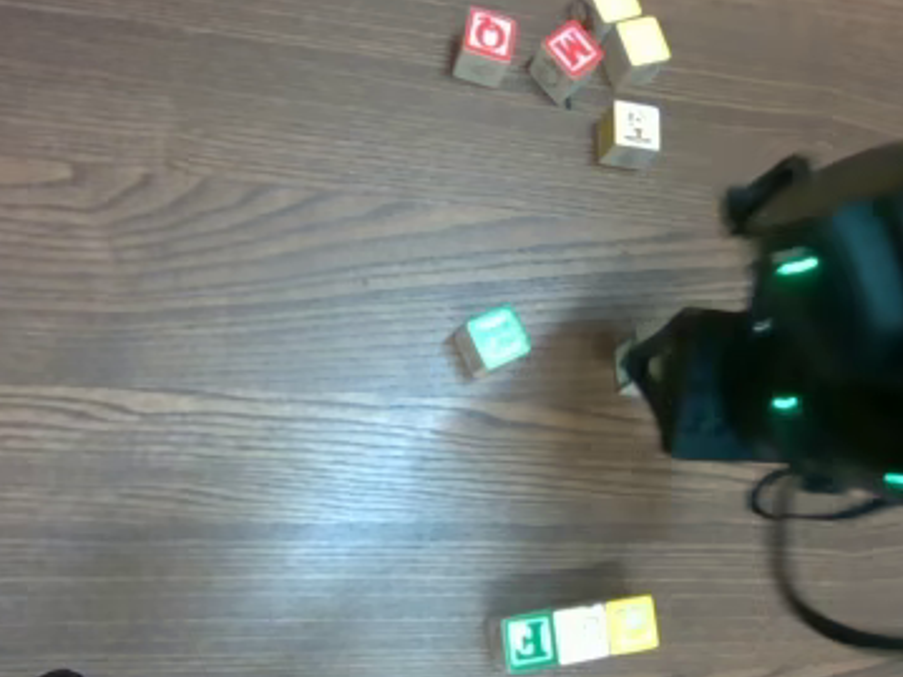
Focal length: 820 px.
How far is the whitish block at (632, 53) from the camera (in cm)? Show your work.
True size ≈ 3.9 cm
Edge pixels: (606, 62), (665, 42)
Apparent size = √((665 − 606)² + (62 − 42)²) = 62 px
Distance from the camera = focal length × true size / apparent size = 820 × 3.9 / 62 = 51.6 cm
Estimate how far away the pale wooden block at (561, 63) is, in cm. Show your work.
True size ≈ 4.0 cm
Edge pixels: (541, 85), (589, 36)
Apparent size = √((589 − 541)² + (85 − 36)²) = 69 px
Distance from the camera = focal length × true size / apparent size = 820 × 4.0 / 69 = 47.5 cm
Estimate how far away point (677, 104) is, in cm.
55.7
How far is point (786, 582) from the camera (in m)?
0.530
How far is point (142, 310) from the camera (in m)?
0.437
